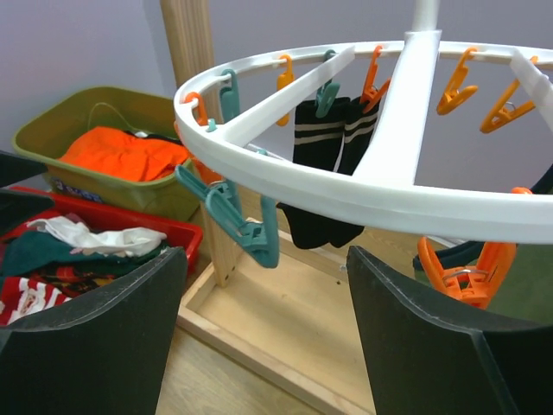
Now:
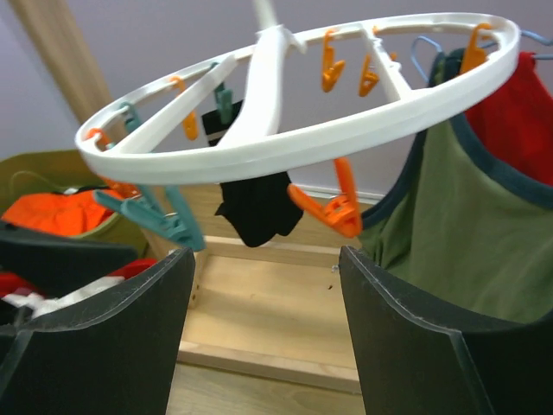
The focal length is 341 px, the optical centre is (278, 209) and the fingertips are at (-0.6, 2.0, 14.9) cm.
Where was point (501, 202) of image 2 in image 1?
out of view
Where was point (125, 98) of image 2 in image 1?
[230, 65]
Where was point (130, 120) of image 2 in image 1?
[227, 89]
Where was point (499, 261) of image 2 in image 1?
out of view
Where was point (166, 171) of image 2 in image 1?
[273, 182]
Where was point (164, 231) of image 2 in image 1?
[241, 236]
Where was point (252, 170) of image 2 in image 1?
[397, 223]
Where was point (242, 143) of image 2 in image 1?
[387, 184]
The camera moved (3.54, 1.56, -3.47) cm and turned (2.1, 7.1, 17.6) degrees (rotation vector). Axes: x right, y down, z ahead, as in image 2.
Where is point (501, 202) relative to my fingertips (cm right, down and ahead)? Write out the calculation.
Same point in image 1: out of view, so can't triangulate
Depth by eye ≈ 29.1 cm
Right of the camera ≈ 19.3 cm
Down from the camera ≈ -0.6 cm
Offset = (right, down, depth) - fingertips = (19.3, -0.6, 29.1) - (-0.6, 2.0, 14.9) = (19.9, -2.6, 14.2) cm
If I closed now, would that point be between the fingertips? no
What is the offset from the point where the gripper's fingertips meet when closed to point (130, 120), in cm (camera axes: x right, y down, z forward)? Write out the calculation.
Same point in image 1: (227, 89)
Lens distortion: small, but the parallax is too slight for a reliable depth
Depth by eye ≈ 32.9 cm
Right of the camera ≈ -14.5 cm
Down from the camera ≈ -8.6 cm
Offset = (right, down, depth) - fingertips = (-14.5, -8.6, 32.9) - (-0.6, 2.0, 14.9) = (-13.9, -10.6, 18.0) cm
If I closed now, would that point be between the fingertips? no
